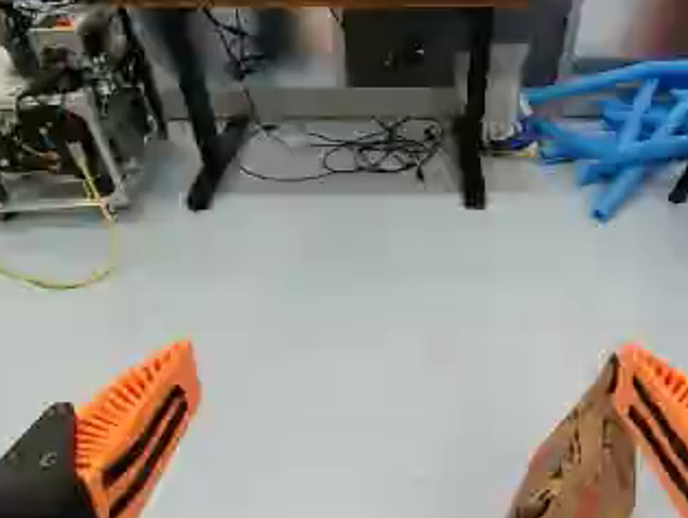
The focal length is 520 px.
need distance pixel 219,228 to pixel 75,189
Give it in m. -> ~0.53m
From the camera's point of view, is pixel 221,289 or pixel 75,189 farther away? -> pixel 75,189
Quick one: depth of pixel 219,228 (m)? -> ~1.70m
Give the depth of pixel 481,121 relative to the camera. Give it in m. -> ~1.68m
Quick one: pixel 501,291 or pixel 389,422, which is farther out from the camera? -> pixel 501,291
